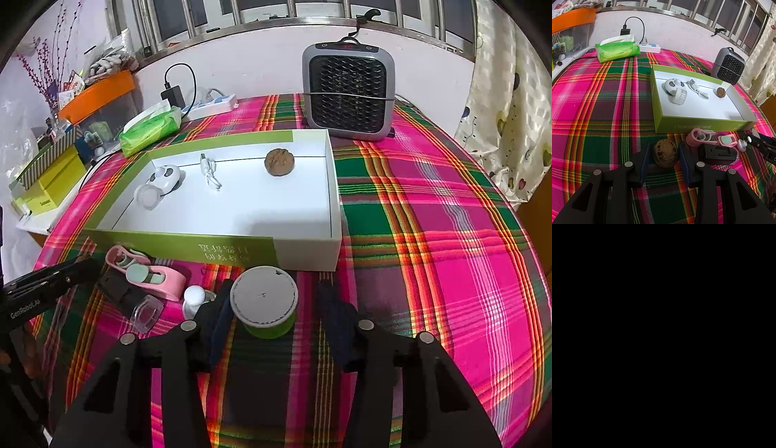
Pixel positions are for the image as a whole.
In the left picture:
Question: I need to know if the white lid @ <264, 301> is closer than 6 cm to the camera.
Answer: No

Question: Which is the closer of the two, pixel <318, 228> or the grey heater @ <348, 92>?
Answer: Pixel <318, 228>

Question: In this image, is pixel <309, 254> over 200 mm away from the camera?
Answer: No

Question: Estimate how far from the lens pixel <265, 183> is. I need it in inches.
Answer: Approximately 8.1 in

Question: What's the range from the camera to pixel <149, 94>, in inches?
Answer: Approximately 19.4 in

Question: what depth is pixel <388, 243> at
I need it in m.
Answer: Approximately 0.145 m

